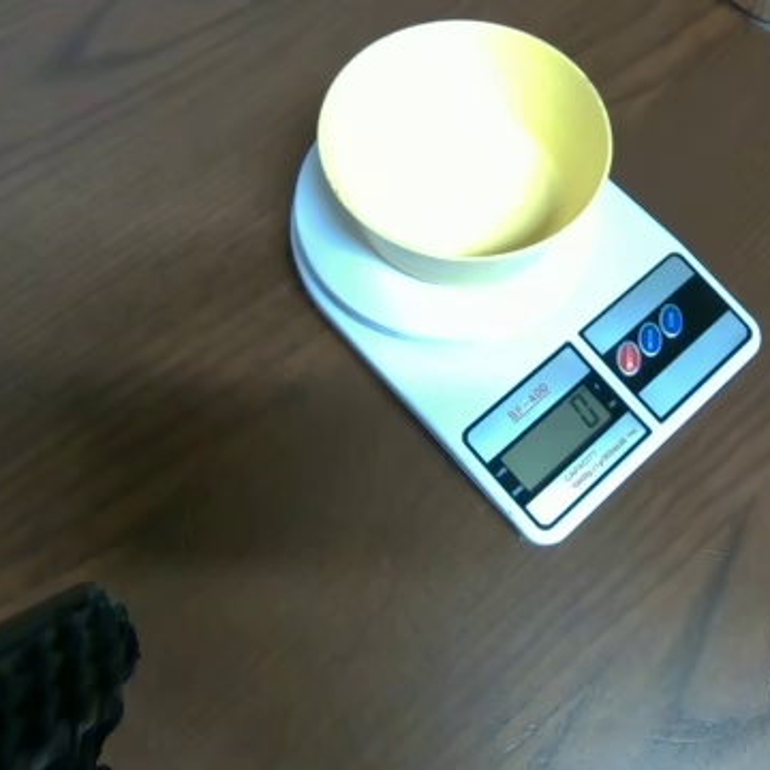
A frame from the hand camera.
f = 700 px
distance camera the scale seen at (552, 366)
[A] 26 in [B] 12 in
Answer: B
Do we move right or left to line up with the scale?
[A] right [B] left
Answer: A
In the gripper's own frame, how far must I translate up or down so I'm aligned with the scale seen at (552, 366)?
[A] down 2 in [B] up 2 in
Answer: A
